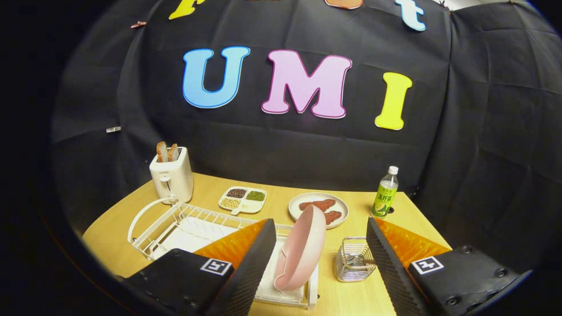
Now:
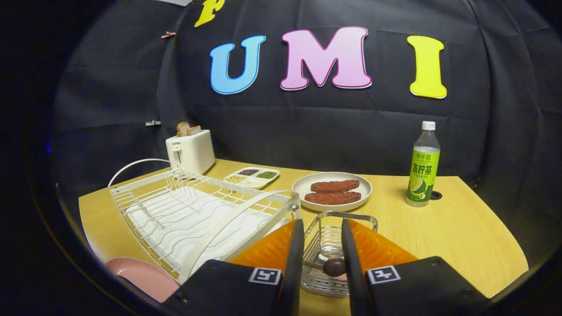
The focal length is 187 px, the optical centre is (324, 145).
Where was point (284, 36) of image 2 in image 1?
[271, 54]
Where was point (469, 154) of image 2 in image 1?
[412, 172]
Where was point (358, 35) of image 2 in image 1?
[342, 66]
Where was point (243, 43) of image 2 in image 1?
[224, 52]
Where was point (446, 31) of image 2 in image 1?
[419, 68]
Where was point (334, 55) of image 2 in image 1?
[317, 84]
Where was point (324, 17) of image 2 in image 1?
[313, 38]
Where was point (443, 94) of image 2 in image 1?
[400, 127]
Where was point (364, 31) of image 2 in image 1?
[349, 62]
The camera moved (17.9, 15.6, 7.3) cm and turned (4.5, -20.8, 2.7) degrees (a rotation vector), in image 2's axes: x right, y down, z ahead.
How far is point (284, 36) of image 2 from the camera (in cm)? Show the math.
In image 1: (271, 54)
Lens distortion: too large to triangulate
Depth by eye ≈ 63.7 cm
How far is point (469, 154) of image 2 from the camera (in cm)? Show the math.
In image 1: (412, 172)
Lens distortion: too large to triangulate
Depth by eye ≈ 62.8 cm
